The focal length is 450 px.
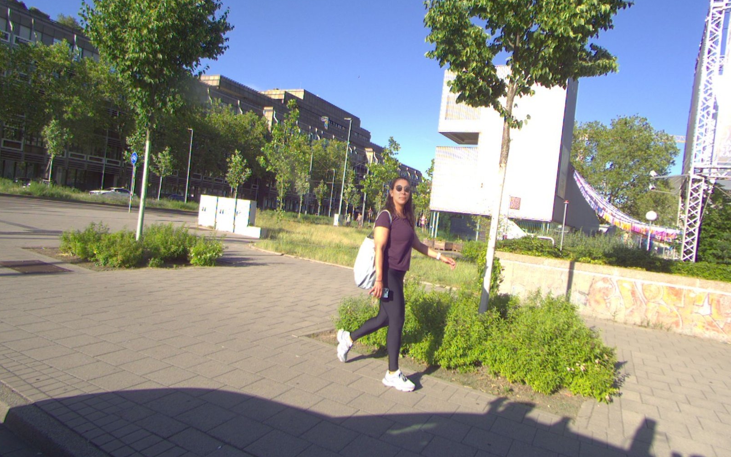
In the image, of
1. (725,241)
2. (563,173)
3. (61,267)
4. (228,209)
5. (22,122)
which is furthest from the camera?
(22,122)

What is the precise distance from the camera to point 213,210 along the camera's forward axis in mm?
20449

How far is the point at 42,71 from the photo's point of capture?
5177 centimetres

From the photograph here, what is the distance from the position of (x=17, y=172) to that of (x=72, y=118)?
63.8 feet

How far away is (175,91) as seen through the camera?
9397mm

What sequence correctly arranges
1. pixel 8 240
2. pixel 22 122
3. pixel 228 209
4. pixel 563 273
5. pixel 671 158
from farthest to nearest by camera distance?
pixel 671 158
pixel 22 122
pixel 228 209
pixel 8 240
pixel 563 273

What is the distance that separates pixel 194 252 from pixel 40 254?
2.85m

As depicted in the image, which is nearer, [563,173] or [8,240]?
[8,240]

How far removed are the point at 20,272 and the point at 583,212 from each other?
45.7m

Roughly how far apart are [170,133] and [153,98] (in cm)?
5875

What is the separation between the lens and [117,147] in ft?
226

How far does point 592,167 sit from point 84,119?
71824 mm

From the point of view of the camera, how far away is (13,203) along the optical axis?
23072 mm

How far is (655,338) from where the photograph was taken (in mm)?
6726

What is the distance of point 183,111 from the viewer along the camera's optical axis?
9.41 meters

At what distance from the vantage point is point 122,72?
343 inches

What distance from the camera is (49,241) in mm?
10440

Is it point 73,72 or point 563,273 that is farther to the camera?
point 73,72

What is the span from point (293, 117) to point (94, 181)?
5752 centimetres

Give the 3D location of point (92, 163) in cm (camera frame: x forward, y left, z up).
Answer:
(6701, 3909, 896)

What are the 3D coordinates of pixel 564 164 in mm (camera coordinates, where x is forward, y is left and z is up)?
(32518, -14797, 4519)

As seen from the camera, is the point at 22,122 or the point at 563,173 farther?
the point at 22,122

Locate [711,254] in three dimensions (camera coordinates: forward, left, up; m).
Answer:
(13.40, -10.77, -0.77)
